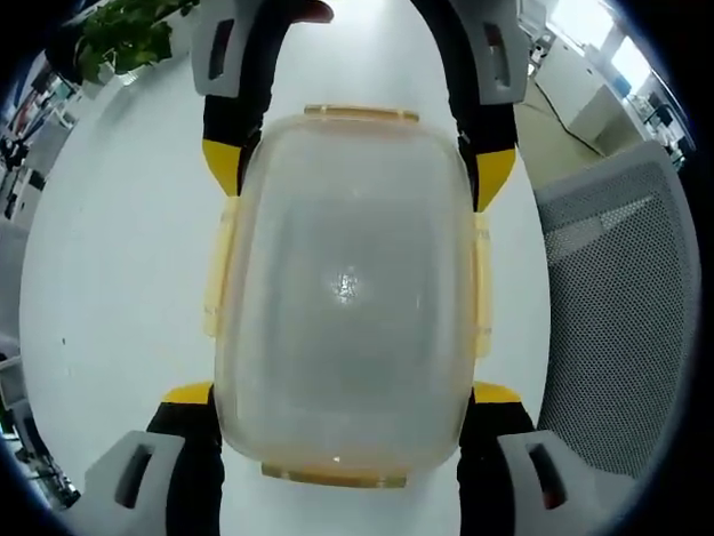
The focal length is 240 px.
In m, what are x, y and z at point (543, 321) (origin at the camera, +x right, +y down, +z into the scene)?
(0.162, 0.045, 0.160)

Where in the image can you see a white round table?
[119,258]

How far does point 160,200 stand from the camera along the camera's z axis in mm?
178

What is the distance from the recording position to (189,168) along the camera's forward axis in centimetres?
18.6

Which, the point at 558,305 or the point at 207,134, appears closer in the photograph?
the point at 207,134

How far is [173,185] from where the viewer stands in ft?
0.596

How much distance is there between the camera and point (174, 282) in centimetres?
16.1

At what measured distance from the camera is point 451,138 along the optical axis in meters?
0.195

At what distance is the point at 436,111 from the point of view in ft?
0.669

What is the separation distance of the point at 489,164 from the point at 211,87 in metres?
0.120

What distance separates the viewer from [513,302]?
0.163m

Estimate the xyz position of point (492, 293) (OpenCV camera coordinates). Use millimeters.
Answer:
(105, 19, 164)

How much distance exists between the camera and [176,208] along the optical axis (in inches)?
6.92

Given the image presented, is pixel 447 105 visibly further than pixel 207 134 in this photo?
Yes

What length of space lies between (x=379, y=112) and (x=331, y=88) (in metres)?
0.150

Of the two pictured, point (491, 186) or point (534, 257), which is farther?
point (534, 257)

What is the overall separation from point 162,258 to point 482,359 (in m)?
0.279

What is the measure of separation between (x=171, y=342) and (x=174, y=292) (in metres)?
0.043
